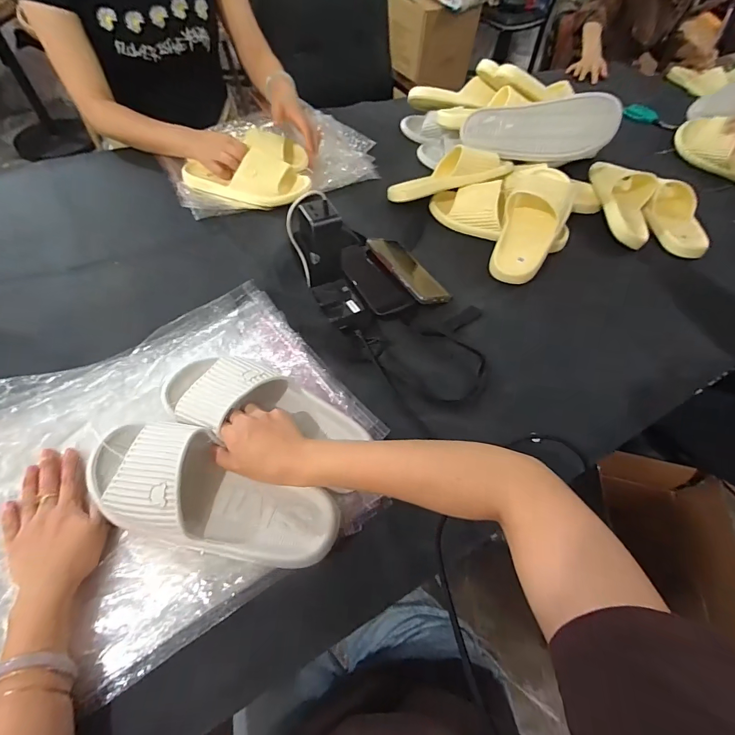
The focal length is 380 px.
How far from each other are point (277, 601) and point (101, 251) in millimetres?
635

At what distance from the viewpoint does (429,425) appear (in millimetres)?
508

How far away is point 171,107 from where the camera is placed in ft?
2.913

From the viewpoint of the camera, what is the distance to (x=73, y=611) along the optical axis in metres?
0.355

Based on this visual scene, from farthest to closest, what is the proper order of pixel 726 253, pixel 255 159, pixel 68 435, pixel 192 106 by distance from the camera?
pixel 192 106, pixel 726 253, pixel 255 159, pixel 68 435

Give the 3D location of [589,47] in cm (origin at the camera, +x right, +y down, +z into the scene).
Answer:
(79.6, -114.7, 136.4)

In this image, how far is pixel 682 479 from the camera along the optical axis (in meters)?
0.975

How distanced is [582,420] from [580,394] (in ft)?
0.110

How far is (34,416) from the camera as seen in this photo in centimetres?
44.3

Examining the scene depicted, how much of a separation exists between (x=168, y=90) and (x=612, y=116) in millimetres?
937

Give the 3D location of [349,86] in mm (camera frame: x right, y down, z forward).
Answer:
(-71, -1114, 1506)

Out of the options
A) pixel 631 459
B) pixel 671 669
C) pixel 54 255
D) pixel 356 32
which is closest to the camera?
pixel 671 669

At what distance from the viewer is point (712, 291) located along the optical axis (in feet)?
2.821

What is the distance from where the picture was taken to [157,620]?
0.367 m

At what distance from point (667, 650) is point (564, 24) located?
2.489m

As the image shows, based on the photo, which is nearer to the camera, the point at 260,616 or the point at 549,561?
the point at 549,561

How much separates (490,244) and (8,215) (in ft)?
2.804

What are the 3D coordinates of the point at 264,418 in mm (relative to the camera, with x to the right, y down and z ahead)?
(-109, 54, 400)

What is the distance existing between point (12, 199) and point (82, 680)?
2.555 ft

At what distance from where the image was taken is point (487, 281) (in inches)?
26.78

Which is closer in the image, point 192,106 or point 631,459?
point 192,106

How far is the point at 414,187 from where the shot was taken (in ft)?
2.469

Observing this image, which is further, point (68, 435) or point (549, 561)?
point (68, 435)
